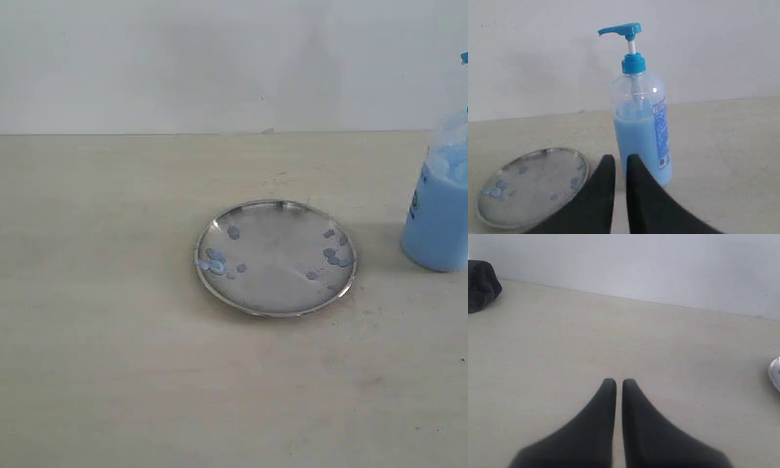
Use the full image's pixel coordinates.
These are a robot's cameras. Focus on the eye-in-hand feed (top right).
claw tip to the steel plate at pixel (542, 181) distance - 41.3cm
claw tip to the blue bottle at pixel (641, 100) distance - 22.9cm
